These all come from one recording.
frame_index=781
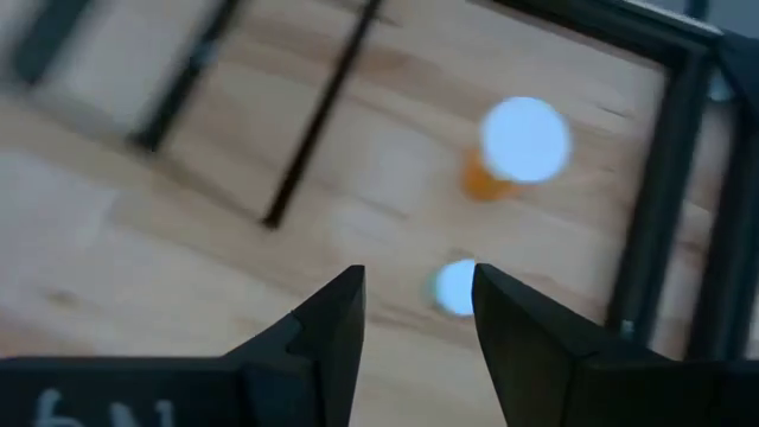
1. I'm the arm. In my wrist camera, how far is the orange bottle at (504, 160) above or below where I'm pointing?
Around 14 millimetres up, I think.
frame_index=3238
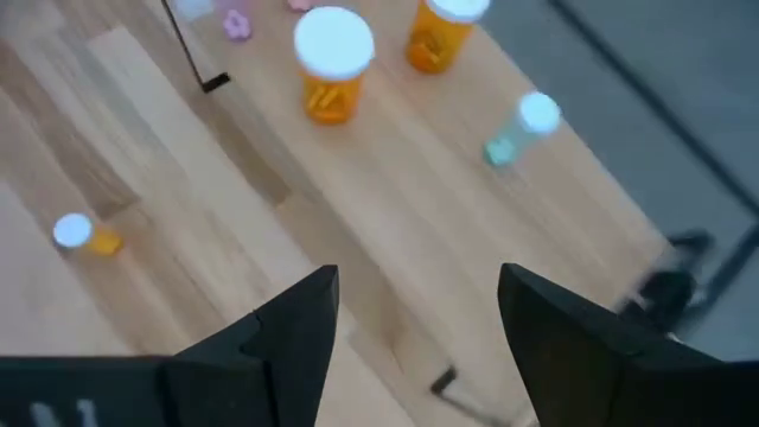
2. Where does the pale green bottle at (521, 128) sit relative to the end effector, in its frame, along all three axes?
76 millimetres to the right, 22 millimetres up and 150 millimetres forward, gripper frame.
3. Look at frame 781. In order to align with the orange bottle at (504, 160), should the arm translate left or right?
I'd say right.
